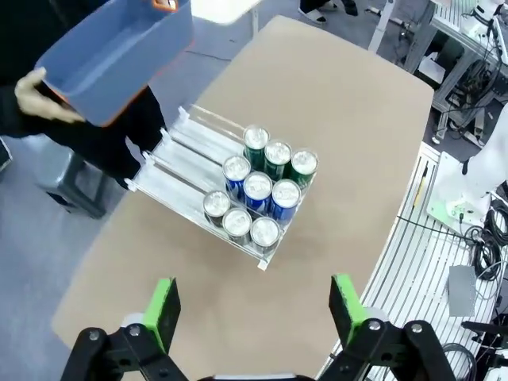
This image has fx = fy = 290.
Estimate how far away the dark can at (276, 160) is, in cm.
53.4
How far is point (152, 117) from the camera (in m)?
0.962
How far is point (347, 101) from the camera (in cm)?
74.2
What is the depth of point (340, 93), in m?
0.752
